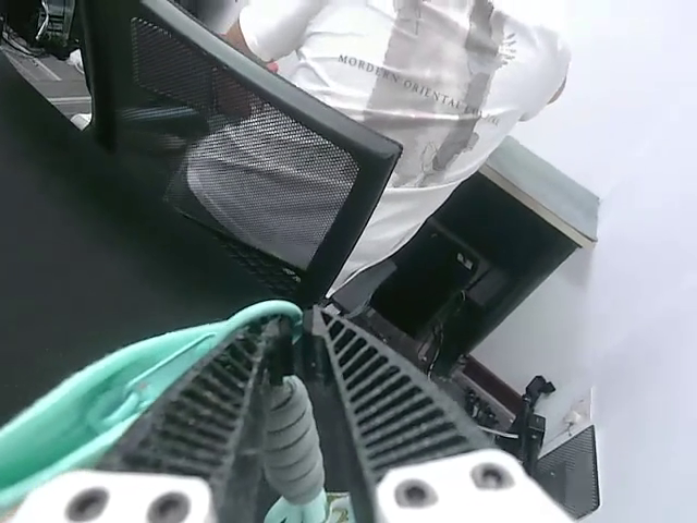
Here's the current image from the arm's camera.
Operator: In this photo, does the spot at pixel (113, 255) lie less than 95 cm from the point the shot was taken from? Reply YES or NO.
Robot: YES.
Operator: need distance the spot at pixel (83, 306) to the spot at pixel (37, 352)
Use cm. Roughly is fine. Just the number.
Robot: 5
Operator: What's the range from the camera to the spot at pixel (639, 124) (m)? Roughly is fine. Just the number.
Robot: 1.47
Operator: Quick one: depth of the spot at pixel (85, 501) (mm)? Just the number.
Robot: 70
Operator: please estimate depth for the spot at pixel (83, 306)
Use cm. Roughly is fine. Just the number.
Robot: 39
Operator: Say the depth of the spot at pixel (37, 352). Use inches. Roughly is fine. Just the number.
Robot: 13
